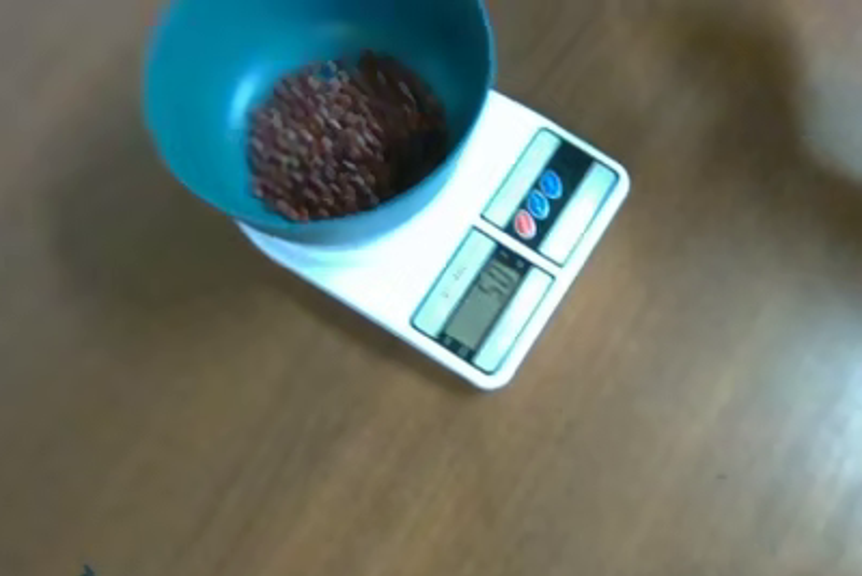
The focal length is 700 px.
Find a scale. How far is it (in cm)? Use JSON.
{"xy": [457, 281], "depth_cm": 38.8}
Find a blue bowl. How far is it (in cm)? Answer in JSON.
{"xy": [233, 37], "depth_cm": 37.5}
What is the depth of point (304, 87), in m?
0.40
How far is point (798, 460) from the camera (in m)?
0.38
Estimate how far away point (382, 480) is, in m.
0.39
